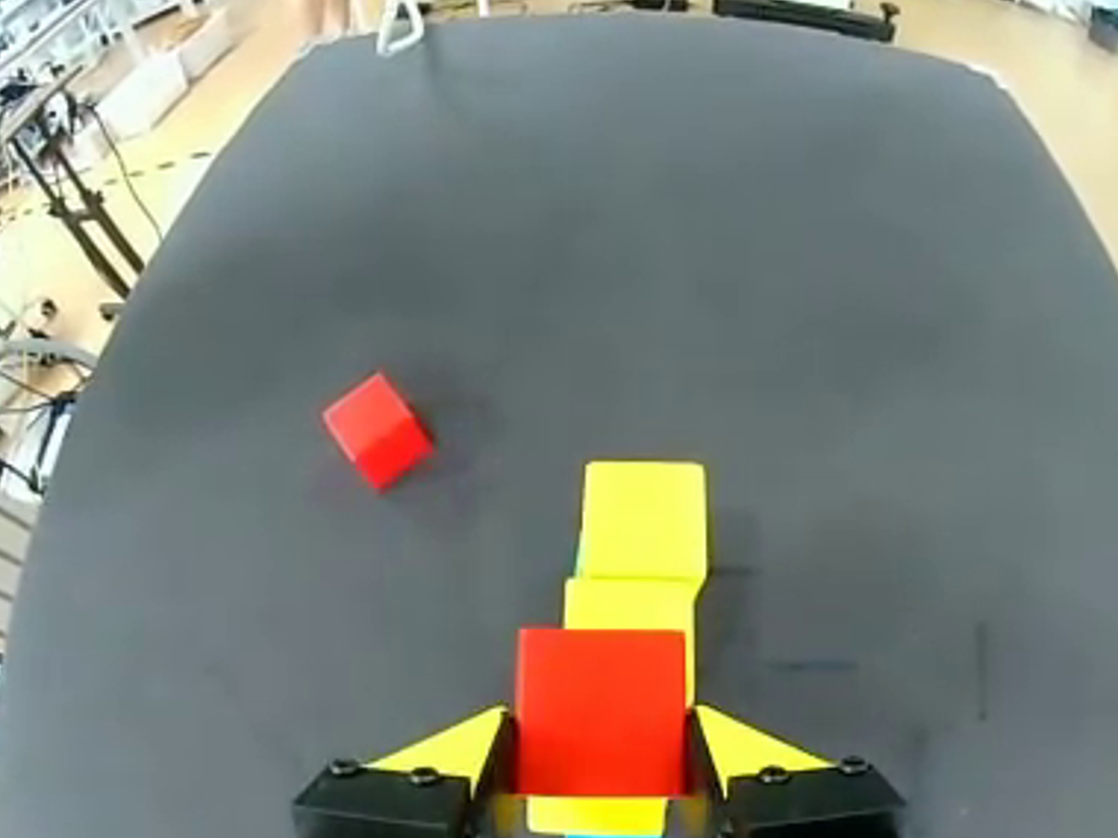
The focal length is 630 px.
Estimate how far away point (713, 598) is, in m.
0.228
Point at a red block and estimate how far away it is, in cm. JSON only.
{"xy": [601, 707], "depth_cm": 10.9}
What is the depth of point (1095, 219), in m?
1.446
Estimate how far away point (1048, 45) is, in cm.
202.5
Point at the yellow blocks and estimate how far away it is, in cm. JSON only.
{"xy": [642, 518], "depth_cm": 16.8}
